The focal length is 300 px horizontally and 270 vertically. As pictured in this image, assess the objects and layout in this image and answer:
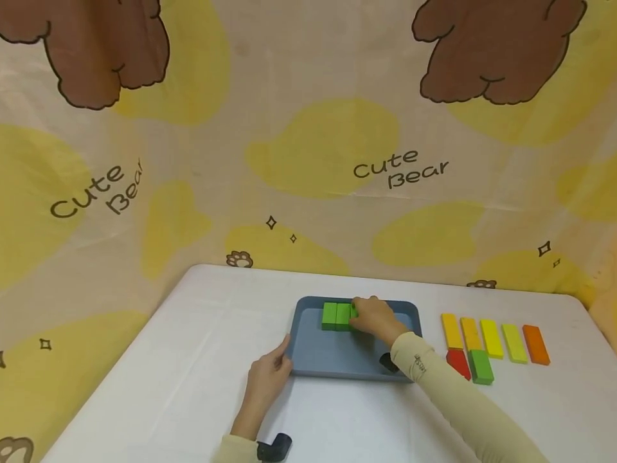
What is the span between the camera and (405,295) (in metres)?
0.739

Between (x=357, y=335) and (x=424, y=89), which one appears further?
(x=357, y=335)

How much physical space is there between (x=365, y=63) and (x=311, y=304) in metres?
0.548

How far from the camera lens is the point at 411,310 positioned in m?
0.681

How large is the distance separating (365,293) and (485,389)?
0.321 metres

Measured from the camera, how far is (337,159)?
59.7cm

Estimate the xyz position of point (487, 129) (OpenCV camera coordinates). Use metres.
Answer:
(0.316, -0.200, 0.509)

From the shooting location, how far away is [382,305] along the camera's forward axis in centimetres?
57.4

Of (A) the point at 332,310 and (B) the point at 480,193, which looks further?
(A) the point at 332,310

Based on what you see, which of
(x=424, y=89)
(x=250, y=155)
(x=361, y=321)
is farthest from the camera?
(x=250, y=155)

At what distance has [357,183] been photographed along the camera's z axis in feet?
2.037

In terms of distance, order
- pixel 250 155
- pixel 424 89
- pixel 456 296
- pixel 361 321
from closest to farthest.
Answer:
pixel 424 89 → pixel 361 321 → pixel 250 155 → pixel 456 296

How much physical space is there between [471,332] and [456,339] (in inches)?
1.72

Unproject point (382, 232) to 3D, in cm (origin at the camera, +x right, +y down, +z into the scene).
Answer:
(17.0, 0.2, 68.5)

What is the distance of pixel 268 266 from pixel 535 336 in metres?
0.653

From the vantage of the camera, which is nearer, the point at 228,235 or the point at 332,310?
the point at 332,310

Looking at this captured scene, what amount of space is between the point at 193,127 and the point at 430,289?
2.203 ft

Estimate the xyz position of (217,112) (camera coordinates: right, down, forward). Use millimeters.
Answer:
(-167, -243, 579)

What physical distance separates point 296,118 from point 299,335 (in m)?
0.491

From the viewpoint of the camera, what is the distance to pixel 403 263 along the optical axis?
725 millimetres

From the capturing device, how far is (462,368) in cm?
55.0

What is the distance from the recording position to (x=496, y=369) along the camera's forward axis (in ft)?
1.842

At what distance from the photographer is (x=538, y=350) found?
1.898 feet
